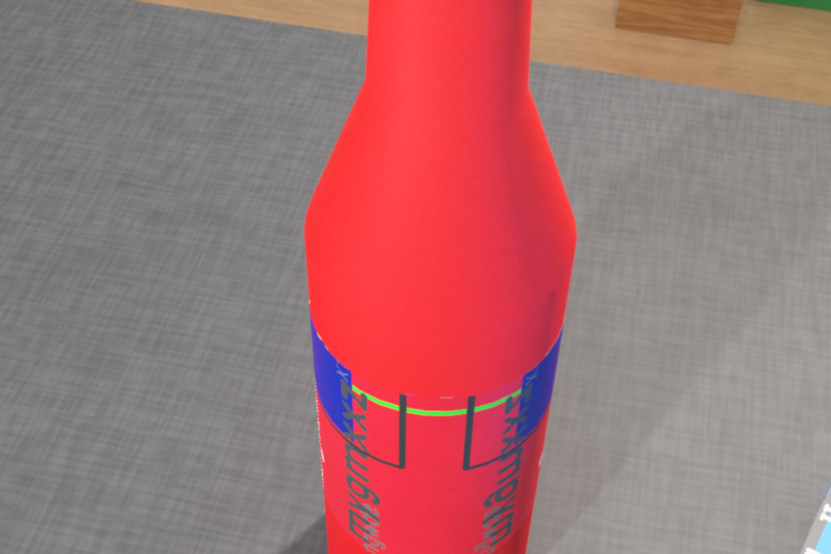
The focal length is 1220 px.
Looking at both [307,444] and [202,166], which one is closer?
[307,444]

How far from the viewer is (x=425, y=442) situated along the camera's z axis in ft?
0.910

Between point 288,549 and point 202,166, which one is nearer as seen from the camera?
point 288,549

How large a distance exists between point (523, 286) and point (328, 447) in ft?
0.275

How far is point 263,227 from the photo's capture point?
45.9cm

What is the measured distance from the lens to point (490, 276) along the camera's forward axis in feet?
0.799

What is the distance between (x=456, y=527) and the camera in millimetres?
306

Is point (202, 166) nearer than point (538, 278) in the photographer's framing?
No

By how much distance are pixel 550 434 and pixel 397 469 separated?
120mm

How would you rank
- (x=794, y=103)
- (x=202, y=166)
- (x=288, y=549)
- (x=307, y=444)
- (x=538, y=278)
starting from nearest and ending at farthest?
(x=538, y=278), (x=288, y=549), (x=307, y=444), (x=202, y=166), (x=794, y=103)

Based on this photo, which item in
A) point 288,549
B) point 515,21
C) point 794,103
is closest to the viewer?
point 515,21

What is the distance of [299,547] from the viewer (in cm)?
36.9

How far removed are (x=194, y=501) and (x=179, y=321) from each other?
0.074 metres

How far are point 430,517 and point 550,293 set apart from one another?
3.01 inches

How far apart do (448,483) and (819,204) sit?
0.248m

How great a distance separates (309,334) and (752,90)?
162.8 centimetres

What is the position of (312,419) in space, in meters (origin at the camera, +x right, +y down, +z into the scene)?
(-0.034, 0.047, 0.400)

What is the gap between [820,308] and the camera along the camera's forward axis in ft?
1.431

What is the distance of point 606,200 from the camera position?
1.549 ft

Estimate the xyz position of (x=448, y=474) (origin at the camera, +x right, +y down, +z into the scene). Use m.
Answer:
(0.008, 0.047, 0.287)

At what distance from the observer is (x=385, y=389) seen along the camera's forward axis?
0.873 ft

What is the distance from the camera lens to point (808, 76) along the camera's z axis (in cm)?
194.2

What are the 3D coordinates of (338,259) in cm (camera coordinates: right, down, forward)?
(-1.6, -0.4, 25.1)
